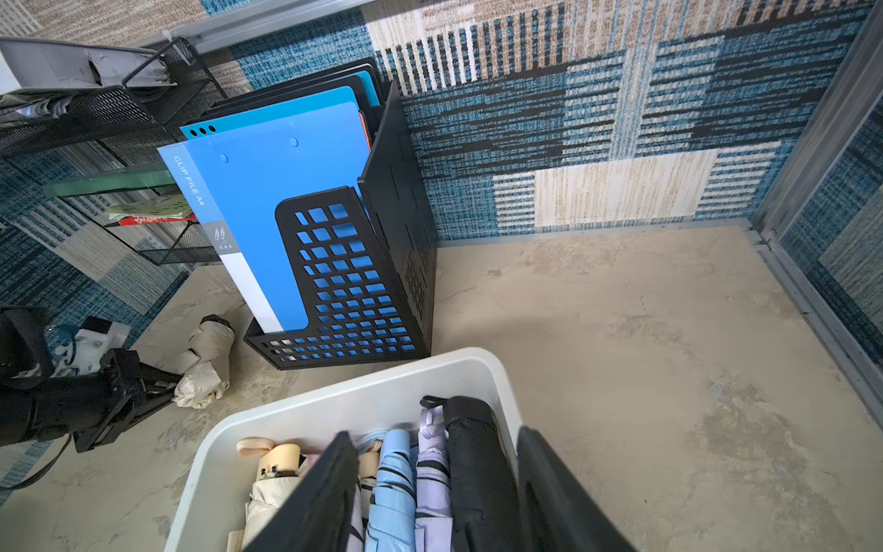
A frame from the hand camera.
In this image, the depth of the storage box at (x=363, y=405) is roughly 0.309 m.
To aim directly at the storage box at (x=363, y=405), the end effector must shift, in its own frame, down.
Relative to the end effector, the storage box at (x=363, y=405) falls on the left.
